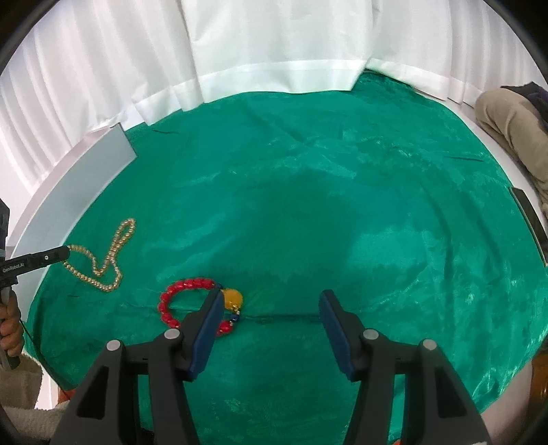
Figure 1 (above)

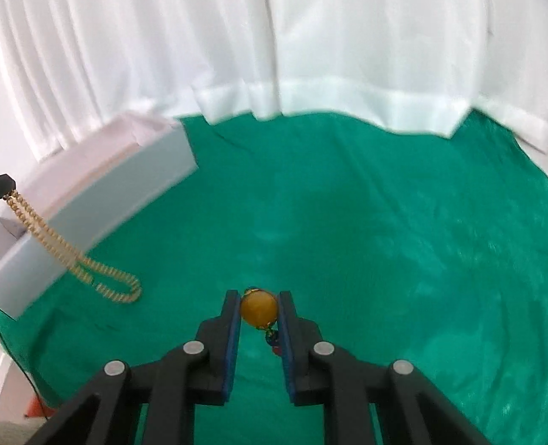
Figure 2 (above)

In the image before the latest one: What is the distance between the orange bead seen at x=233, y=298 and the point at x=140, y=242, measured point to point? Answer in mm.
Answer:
150 millimetres
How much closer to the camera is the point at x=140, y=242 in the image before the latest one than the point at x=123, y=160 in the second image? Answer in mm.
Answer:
142 millimetres
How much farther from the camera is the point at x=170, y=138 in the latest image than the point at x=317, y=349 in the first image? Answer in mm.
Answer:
282 millimetres
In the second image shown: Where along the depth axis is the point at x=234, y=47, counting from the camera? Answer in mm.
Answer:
515 millimetres
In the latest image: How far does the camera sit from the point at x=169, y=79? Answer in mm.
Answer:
625 millimetres
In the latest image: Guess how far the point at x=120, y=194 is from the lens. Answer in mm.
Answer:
384 millimetres
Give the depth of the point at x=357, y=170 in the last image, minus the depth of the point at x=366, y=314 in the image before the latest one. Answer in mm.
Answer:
248 millimetres
